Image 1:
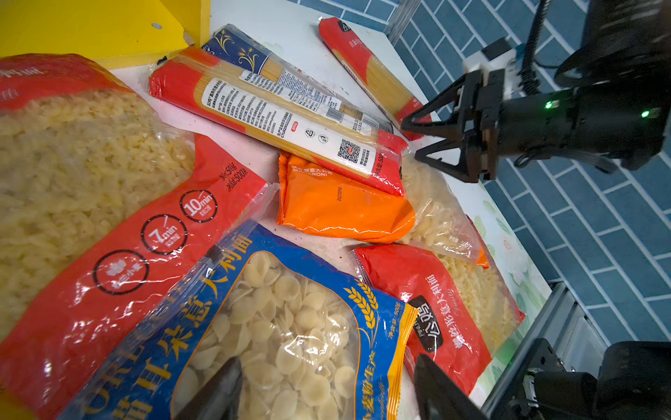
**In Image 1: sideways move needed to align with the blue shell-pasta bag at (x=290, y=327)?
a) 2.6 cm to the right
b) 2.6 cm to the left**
b) 2.6 cm to the left

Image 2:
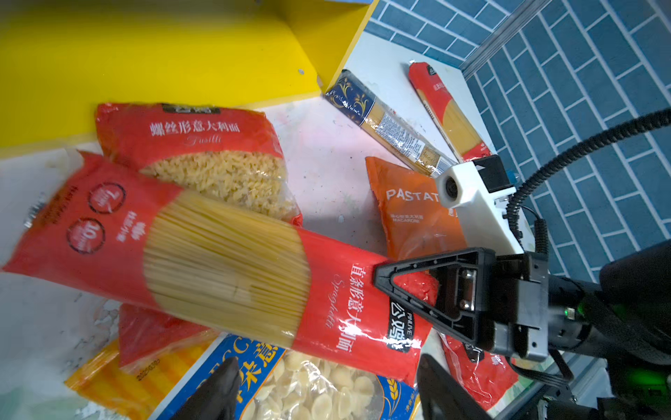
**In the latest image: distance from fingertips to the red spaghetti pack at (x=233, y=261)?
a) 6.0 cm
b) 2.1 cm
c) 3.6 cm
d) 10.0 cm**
d) 10.0 cm

